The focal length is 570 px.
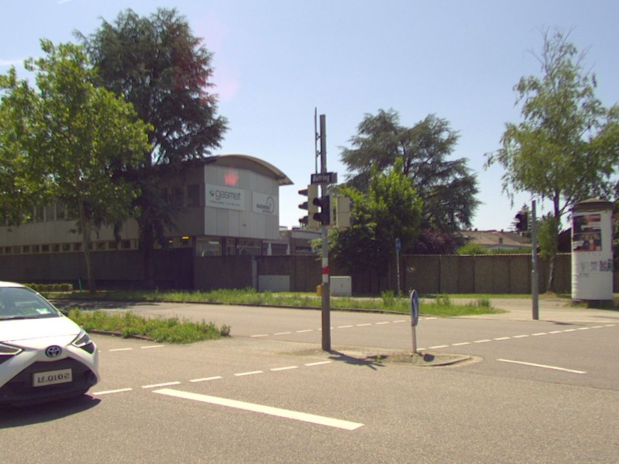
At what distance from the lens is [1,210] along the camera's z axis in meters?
33.2

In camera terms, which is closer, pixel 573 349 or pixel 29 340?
pixel 29 340

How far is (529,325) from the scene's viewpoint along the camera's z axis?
606 inches

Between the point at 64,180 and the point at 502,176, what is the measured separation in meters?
23.5

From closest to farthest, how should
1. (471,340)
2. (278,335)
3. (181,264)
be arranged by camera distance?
(471,340), (278,335), (181,264)

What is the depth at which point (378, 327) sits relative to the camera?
15268 mm

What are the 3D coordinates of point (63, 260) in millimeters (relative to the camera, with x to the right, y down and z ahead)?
(-20896, 2284, 46088)

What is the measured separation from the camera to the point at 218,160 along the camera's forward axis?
39491 millimetres

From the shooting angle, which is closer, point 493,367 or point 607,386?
point 607,386

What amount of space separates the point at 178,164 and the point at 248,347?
945 inches

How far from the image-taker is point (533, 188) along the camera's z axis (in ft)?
103

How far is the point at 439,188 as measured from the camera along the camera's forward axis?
206ft

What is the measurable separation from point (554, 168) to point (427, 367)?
2375 cm

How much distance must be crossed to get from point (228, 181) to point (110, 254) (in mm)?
11708

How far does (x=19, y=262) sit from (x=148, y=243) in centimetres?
2211

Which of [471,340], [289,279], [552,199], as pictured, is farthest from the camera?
[289,279]

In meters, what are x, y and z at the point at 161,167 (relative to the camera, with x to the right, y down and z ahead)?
(-9.14, -3.91, 34.34)

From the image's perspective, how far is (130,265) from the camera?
41778 millimetres

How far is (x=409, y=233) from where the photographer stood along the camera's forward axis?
3406 cm

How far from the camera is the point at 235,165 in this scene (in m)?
41.2

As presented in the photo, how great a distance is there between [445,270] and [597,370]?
88.9ft

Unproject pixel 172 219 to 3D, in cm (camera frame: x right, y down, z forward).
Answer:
(-830, -77, 3349)
